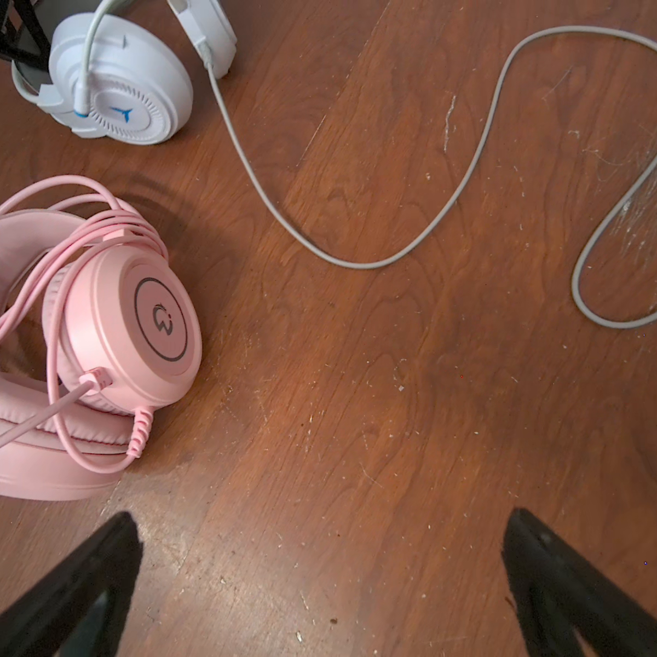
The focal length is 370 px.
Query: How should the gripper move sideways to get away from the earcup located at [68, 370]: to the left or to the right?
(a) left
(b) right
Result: (b) right
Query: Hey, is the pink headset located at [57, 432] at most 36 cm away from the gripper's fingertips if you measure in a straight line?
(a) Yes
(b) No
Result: (a) Yes
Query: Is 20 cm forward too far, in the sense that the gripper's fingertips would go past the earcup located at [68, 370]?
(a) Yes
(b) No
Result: (a) Yes
